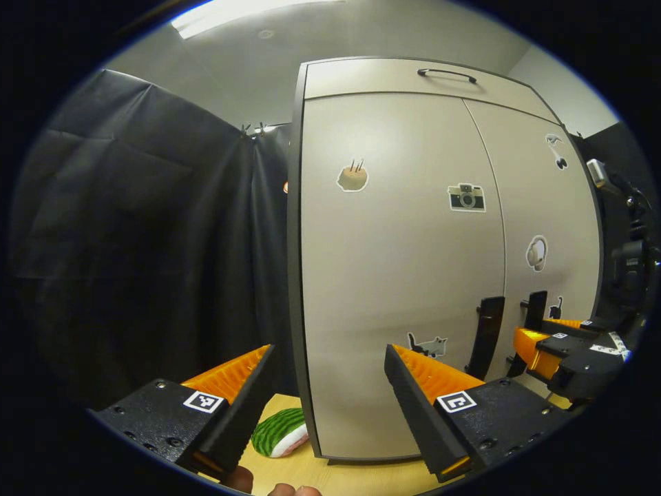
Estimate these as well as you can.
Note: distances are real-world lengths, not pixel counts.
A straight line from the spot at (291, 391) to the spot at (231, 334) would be 0.47 m long.
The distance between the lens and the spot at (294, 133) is 0.26 m.
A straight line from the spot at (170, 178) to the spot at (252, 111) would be 0.69 m long.
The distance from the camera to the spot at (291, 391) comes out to 0.84 m.
